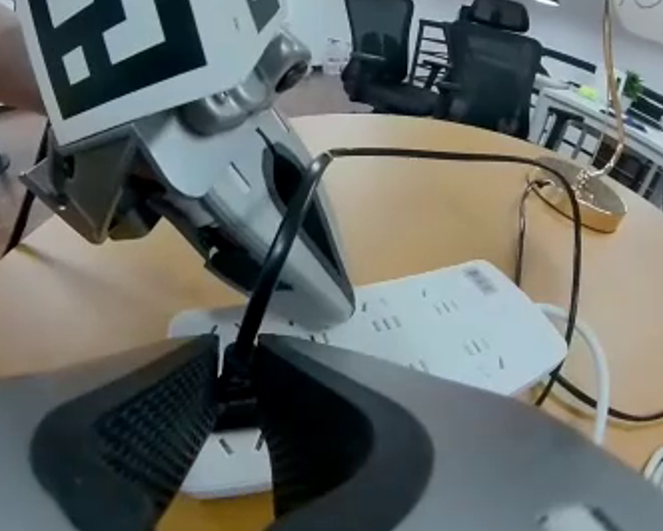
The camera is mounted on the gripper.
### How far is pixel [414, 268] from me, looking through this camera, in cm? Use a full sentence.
The range from the camera to pixel [414, 268] is 25.0 centimetres.

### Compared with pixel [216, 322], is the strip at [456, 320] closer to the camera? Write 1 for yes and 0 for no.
0

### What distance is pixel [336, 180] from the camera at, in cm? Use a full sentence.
The z-distance from the camera to pixel [336, 180] is 32.9 centimetres.

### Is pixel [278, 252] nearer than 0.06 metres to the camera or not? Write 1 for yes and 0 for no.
0

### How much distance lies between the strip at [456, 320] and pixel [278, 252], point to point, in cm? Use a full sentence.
The segment joining the strip at [456, 320] and pixel [278, 252] has a length of 11.9 centimetres.

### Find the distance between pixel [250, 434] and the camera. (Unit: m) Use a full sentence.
The distance between the lens and pixel [250, 434] is 0.122 metres.

